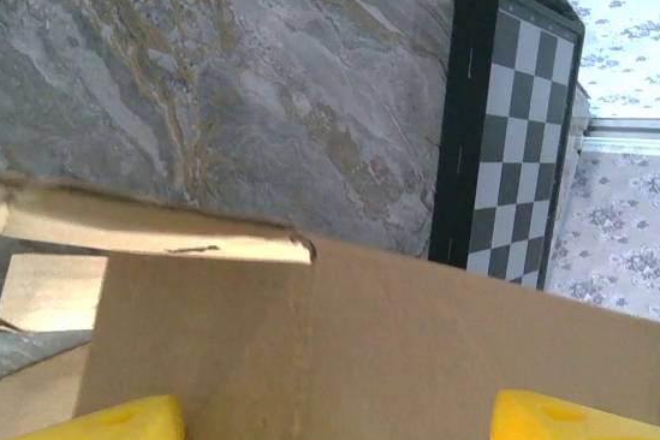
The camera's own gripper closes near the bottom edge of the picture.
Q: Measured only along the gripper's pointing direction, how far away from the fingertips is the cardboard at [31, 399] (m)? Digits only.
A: 0.099
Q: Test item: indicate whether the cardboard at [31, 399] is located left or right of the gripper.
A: left
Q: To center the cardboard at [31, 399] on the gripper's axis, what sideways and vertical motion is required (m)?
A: left 0.145, then down 0.094
